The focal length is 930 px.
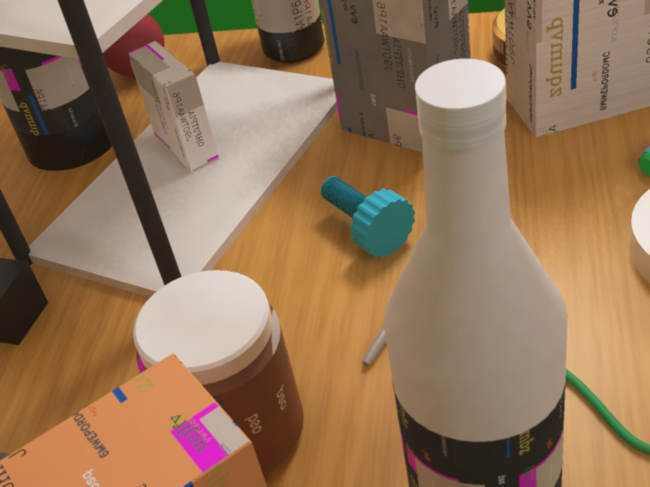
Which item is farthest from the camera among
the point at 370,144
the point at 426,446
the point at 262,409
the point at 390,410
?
the point at 370,144

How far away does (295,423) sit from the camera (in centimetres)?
56.8

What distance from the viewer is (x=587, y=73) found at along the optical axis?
743mm

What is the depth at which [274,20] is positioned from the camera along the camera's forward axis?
884mm

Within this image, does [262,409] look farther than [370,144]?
No

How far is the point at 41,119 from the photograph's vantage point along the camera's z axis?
31.67 inches

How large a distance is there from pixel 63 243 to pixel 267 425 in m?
0.293

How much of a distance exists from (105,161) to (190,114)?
0.124 m

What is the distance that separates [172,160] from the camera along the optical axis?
81.1 centimetres

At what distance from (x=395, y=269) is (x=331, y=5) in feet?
0.715

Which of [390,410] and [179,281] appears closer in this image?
[179,281]

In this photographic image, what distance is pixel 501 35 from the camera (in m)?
0.837

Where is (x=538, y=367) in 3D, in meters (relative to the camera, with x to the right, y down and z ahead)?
(0.083, 0.048, 0.364)

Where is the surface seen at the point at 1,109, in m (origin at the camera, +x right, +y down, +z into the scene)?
(-0.326, -0.136, 0.938)

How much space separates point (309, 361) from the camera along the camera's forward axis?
2.068 feet

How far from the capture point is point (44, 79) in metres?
0.780

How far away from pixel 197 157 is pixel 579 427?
0.392 m
